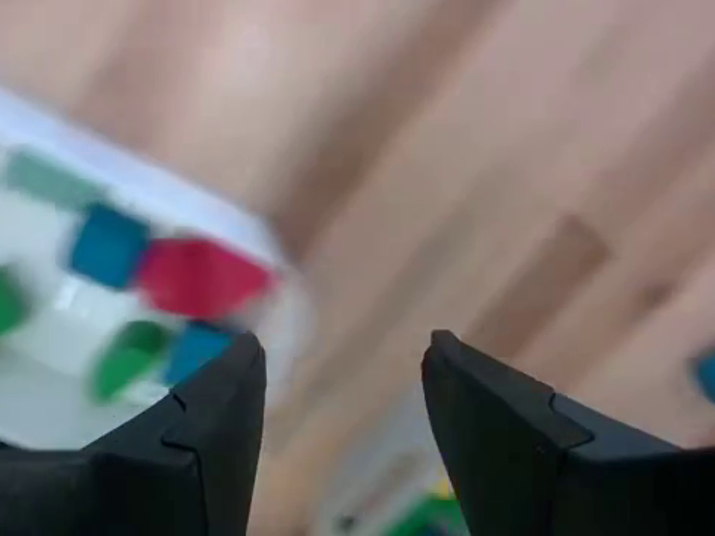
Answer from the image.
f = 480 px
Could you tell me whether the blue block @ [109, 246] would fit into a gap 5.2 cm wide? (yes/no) Yes
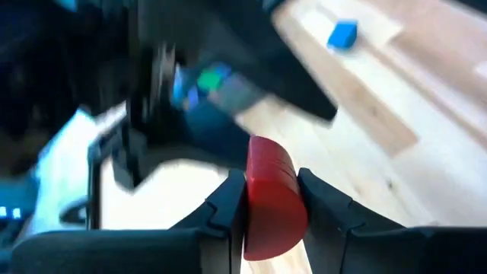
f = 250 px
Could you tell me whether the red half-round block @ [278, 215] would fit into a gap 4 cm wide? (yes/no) Yes
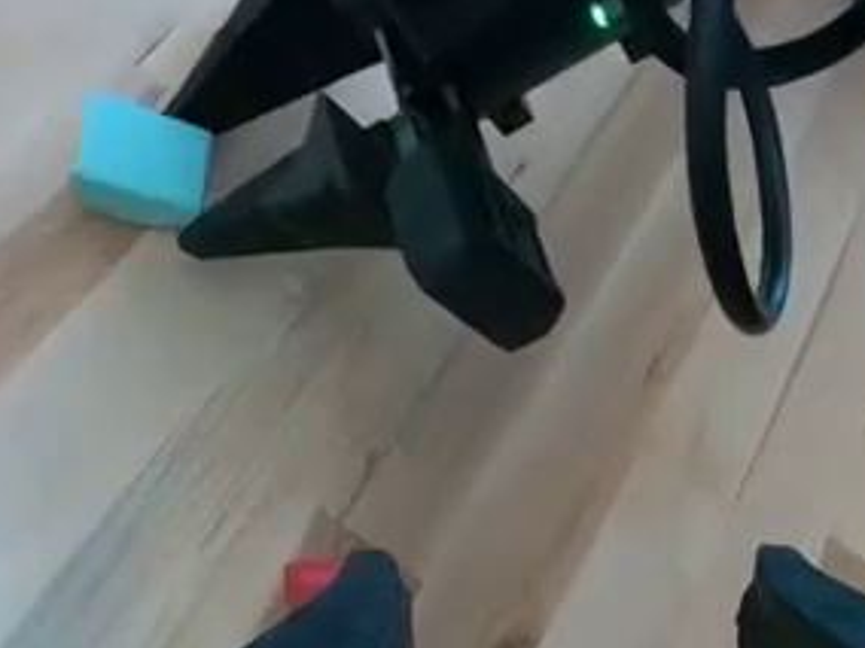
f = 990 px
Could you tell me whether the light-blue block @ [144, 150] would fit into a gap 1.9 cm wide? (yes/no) No
